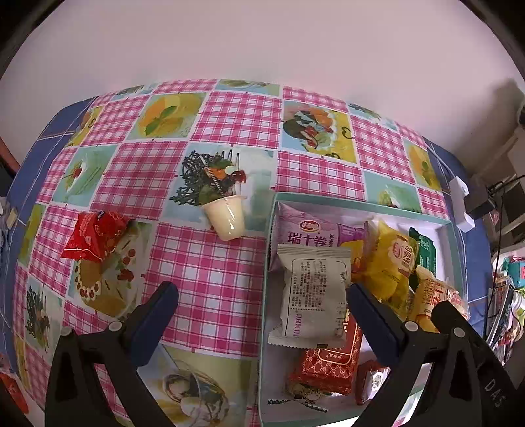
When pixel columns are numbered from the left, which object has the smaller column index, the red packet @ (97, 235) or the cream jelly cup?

the red packet

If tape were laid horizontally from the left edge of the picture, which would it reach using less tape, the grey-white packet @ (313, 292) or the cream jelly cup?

the cream jelly cup

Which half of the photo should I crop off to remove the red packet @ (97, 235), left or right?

left

